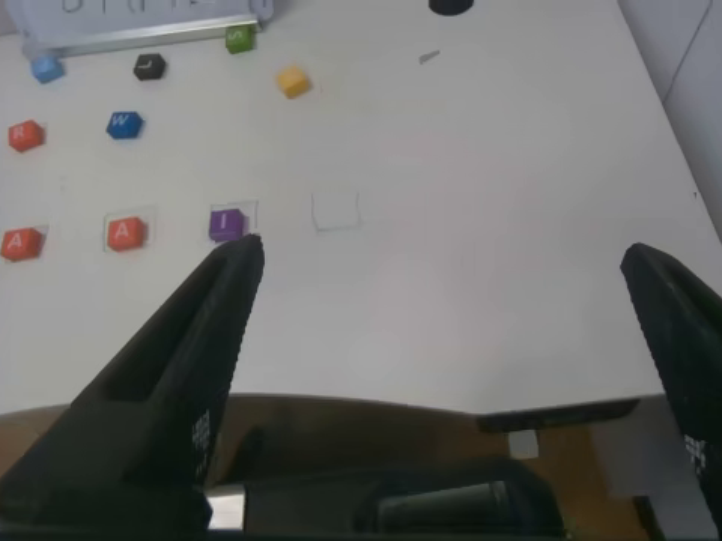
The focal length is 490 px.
**Question:** How far are the point at (384, 274) and the point at (352, 65) from each other, in cm? Digits only.
**Answer:** 29

**Question:** How far does the point at (384, 274) lie from the point of view of this shot, in cm? Digits only.
**Answer:** 47

**Question:** Along the viewing direction, how far away is the point at (629, 196), in cm? Digits only.
**Answer:** 46

**Question:** Compute the norm of the vector from the point at (546, 169) to the point at (33, 146). Report lengths in cm. Digits only.
**Answer:** 61

**Question:** What's the z-distance of the point at (477, 398) from the camera, in cm? Digits only.
**Answer:** 41

**Question:** What is the direct line distance between the point at (606, 382) and the point at (477, 398), in cm? Digits only.
**Answer:** 11

**Question:** What's the range from the camera to the point at (33, 146), in cm? Digits only.
**Answer:** 63

**Question:** i need the depth for the point at (352, 65)
Report lengths in cm. Digits only.
**Answer:** 60

